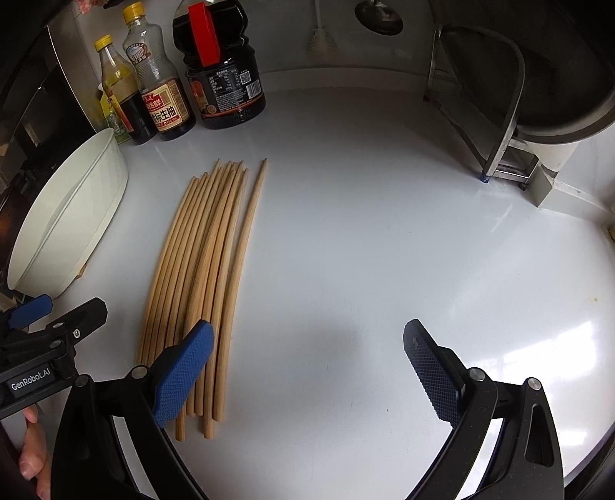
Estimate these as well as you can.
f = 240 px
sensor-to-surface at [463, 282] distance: 15.2 centimetres
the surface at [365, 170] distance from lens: 21.3 centimetres
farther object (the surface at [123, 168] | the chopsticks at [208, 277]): the surface at [123, 168]
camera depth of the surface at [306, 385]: 13.2 centimetres
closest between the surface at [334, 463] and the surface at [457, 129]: the surface at [334, 463]
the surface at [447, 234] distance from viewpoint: 17.2 centimetres
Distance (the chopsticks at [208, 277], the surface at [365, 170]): 17.1 centimetres
